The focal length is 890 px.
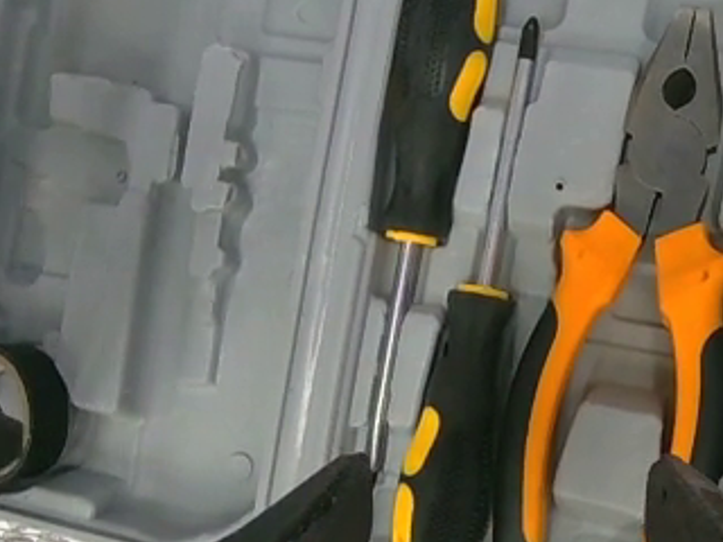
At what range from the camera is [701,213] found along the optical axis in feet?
0.72

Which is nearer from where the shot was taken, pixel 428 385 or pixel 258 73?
pixel 428 385

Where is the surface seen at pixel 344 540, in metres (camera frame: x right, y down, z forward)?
(-0.002, 0.038, 0.125)

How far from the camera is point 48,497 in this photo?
0.28 metres

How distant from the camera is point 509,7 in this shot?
0.25 meters

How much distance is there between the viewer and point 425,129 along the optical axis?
242 millimetres

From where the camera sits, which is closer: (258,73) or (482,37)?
(482,37)

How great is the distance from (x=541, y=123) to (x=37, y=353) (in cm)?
16.7

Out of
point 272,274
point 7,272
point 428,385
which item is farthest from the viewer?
point 7,272

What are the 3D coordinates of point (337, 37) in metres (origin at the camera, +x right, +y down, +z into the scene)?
(-0.006, -0.065, 0.259)

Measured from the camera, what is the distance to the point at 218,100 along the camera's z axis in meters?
0.27

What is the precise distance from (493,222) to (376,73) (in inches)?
2.06

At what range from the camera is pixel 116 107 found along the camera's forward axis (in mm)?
285

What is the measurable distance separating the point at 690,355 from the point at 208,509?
15.3 centimetres

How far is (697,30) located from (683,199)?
46mm

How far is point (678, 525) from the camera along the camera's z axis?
0.356ft

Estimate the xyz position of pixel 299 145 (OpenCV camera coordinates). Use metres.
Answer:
(-0.017, -0.037, 0.275)

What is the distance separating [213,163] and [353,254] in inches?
2.08

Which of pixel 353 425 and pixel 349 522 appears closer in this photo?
pixel 349 522

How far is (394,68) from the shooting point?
247 millimetres

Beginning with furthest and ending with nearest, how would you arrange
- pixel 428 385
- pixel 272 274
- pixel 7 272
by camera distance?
pixel 7 272
pixel 272 274
pixel 428 385

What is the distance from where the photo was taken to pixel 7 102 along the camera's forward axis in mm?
306
